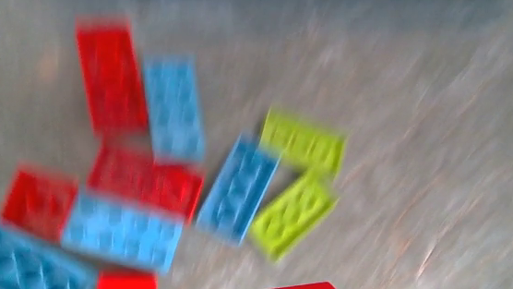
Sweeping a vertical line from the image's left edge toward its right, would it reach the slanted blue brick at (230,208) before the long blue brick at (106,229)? no
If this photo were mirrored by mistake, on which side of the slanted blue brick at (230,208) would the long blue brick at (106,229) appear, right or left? right
